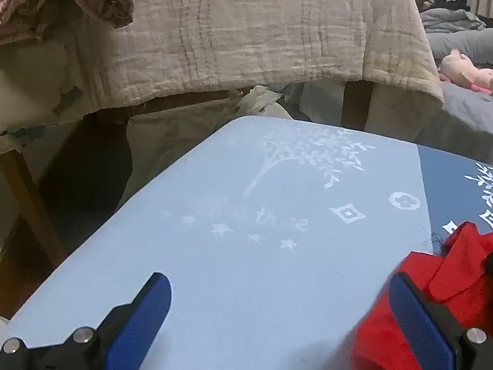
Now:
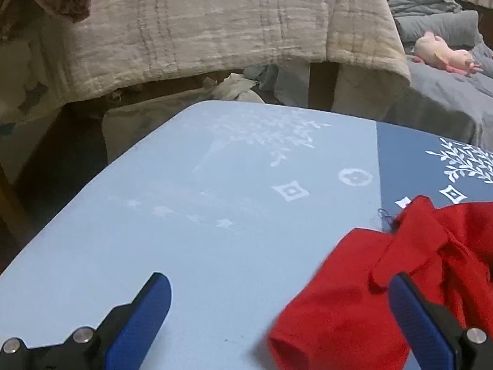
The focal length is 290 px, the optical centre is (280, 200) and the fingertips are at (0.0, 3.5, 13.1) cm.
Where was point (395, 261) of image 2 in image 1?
[445, 282]
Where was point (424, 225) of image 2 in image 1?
[471, 250]
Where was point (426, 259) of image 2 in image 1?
[472, 282]
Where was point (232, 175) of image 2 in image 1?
[288, 195]
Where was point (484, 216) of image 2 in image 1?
out of view
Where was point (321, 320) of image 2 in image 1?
[391, 338]
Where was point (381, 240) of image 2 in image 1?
[434, 264]
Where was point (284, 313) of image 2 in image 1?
[359, 332]
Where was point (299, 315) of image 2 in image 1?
[374, 334]
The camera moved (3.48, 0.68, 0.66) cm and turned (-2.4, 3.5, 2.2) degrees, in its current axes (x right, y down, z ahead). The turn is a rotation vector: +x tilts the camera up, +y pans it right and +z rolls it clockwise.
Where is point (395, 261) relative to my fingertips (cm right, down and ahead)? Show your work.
Match in image 1: (445, 282)
Lens distortion: too large to triangulate
Depth ~ 16.3 cm
Right of the camera ~ 6.9 cm
Down from the camera ~ 3.7 cm
Offset = (right, down, depth) - fingertips = (6.9, 3.7, 16.3) - (0.0, 3.5, 13.1) = (6.9, 0.2, 3.2) cm
Between the fingers? no
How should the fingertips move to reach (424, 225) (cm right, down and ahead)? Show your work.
Match in image 1: (471, 250)
Lens distortion: too large to triangulate
Depth ~ 17.8 cm
Right of the camera ~ 9.7 cm
Down from the camera ~ 1.7 cm
Offset = (right, down, depth) - fingertips = (9.7, 1.7, 17.8) - (0.0, 3.5, 13.1) = (9.7, -1.8, 4.7) cm
Between the fingers? no
